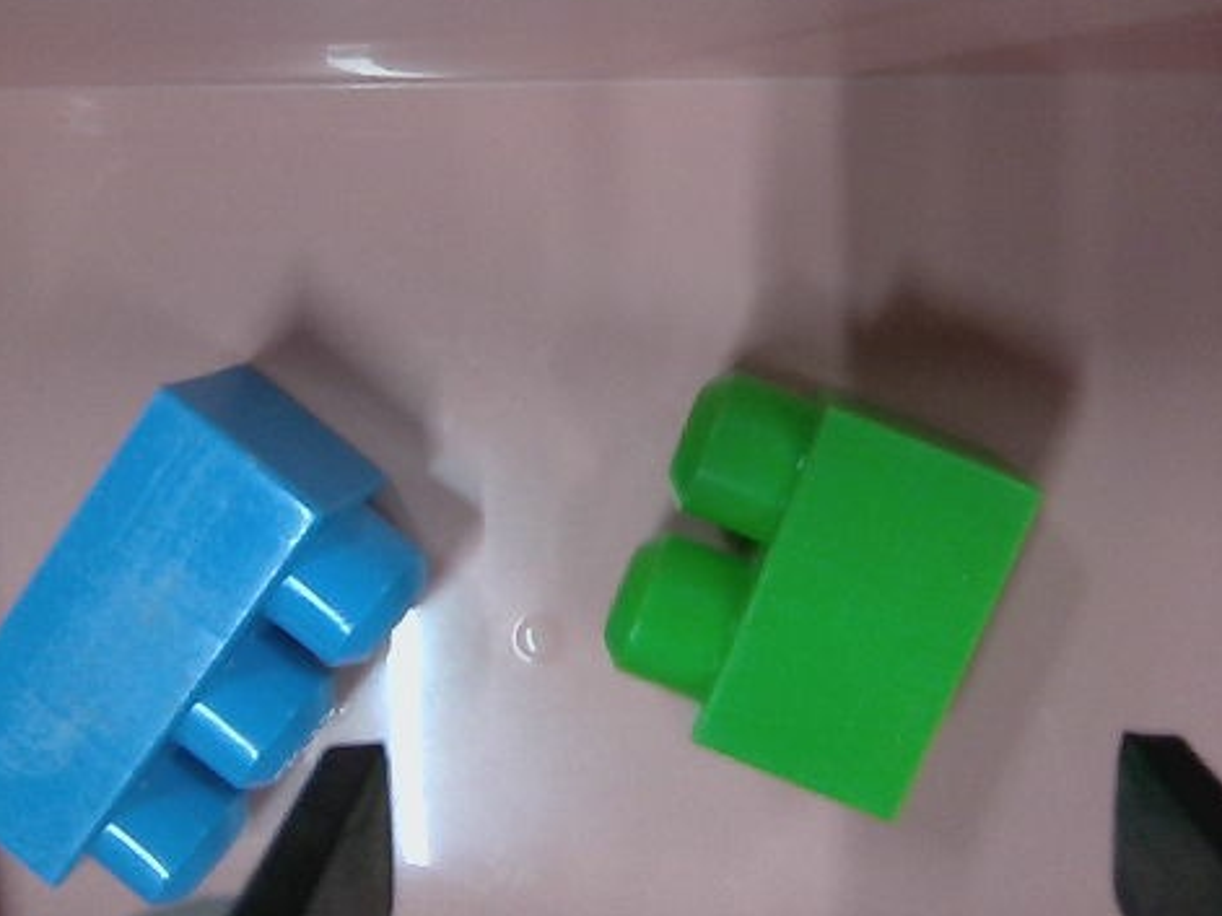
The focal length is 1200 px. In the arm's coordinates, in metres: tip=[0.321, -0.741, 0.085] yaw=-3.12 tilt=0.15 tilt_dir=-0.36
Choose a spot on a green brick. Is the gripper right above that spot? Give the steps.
Green brick: at (847, 595)
Where the gripper would land: (764, 673)
Gap right in the picture ≈ 0.014 m
Gap up in the picture ≈ 0.014 m
Picture right, in the arm's axes = (cos(yaw), sin(yaw)) = (cos(-3.12), sin(-3.12)) = (-1.000, -0.022)
Picture up, in the arm's axes = (-sin(yaw), cos(yaw)) = (0.022, -1.000)
Move = gap right · picture right + gap up · picture up = 0.014 · (-1.000, -0.022) + 0.014 · (0.022, -1.000) = (-0.014, -0.014) m
New position = tip + move = (0.321, -0.741) + (-0.014, -0.014) = (0.307, -0.755) m
Length of the move = √((-0.014)² + (-0.014)²) = 0.01980 m
Lined up (within 0.02 m)? 0.01980 < 0.02, so yes
